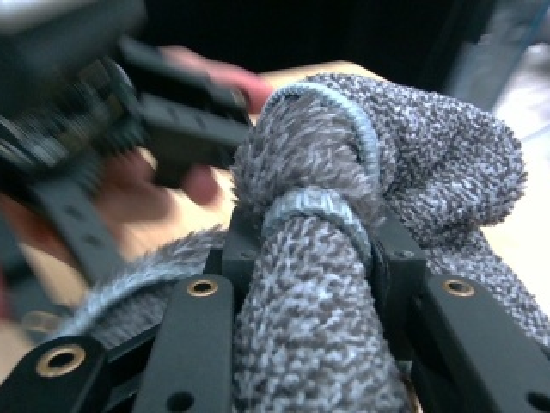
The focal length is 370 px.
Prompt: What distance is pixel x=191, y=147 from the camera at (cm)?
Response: 14.1 centimeters or so.

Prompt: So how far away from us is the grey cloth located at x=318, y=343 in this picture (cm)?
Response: It's 5.6 centimeters away.

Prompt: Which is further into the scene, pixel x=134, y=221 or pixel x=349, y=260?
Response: Pixel x=134, y=221 is more distant.

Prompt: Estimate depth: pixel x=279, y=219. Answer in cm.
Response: 7.6 centimeters, roughly.

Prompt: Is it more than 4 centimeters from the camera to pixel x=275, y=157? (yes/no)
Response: yes

